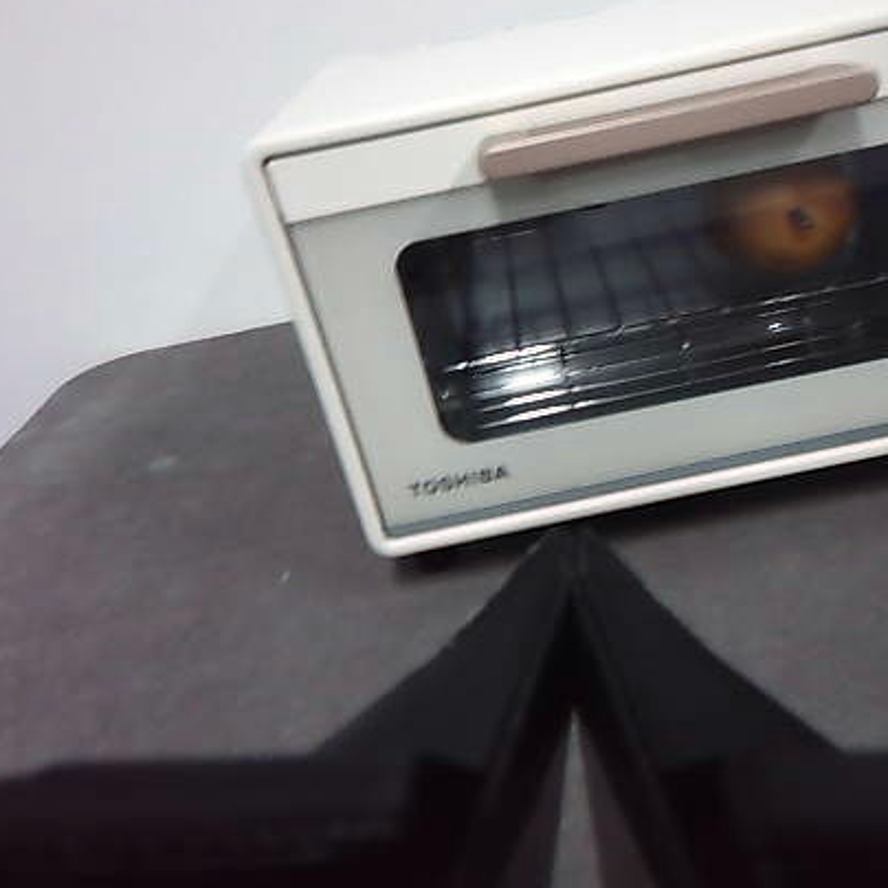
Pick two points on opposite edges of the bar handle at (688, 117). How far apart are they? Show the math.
Actual size ≈ 13.6 cm
Opposite edges: (479, 163), (879, 77)
Apparent size = √((879 − 479)² + (163 − 77)²) = 409 px
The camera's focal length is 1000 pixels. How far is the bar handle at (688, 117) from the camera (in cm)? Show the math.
Depth = focal length × actual size / apparent size = 1000 × 13.6 / 409 = 33.3 cm
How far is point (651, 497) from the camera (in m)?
0.420
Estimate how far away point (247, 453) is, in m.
0.601
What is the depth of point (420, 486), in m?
0.412
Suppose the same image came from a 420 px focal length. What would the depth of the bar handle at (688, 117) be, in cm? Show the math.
Depth = focal length × actual size / apparent size = 420 × 13.6 / 409 = 14.0 cm
